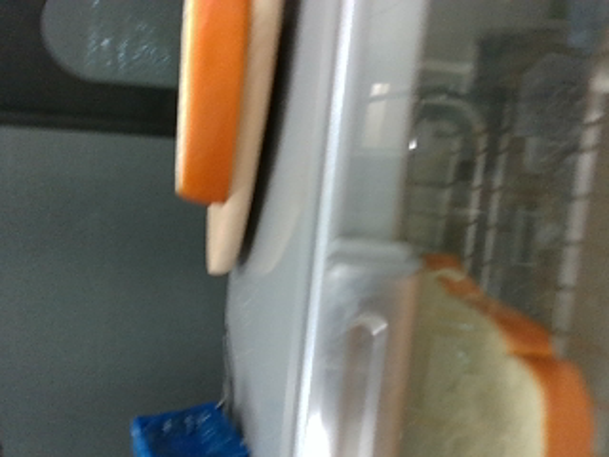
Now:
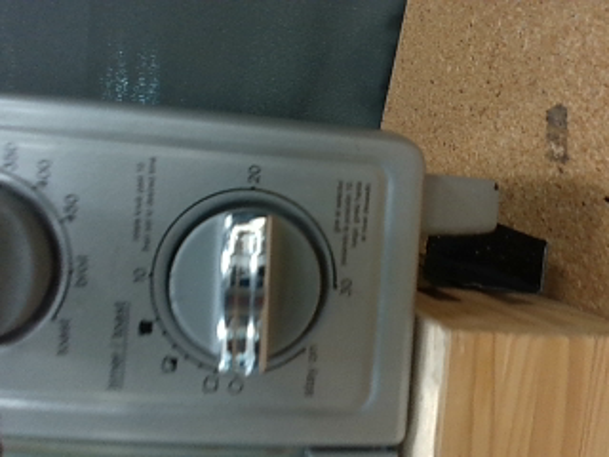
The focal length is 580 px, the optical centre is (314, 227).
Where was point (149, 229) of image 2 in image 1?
out of view
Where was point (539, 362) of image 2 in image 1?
out of view
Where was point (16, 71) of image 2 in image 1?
out of view
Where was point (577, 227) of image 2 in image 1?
out of view
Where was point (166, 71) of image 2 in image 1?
out of view
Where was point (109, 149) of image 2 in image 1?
out of view
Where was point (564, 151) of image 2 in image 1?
out of view
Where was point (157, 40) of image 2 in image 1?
out of view
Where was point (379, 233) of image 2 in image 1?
out of view
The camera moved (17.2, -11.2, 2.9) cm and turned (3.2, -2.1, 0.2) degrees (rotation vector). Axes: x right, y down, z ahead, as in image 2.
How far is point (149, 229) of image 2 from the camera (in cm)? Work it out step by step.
Match in image 1: out of view, so can't triangulate
Depth ≈ 13.4 cm
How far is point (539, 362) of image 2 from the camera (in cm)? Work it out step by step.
Match in image 1: out of view, so can't triangulate
Depth ≈ 14.6 cm
